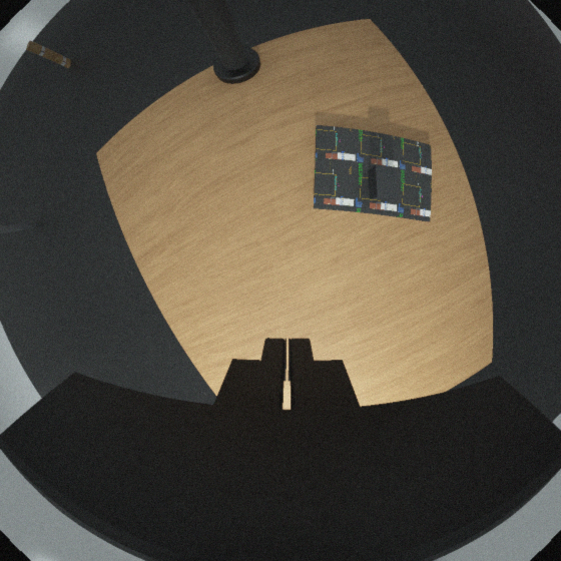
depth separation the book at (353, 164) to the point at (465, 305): 5.8 centimetres
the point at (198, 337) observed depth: 46.0 centimetres
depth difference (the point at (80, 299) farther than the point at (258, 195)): 88.5 centimetres
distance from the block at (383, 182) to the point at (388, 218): 8.3 centimetres
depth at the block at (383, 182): 30.7 centimetres
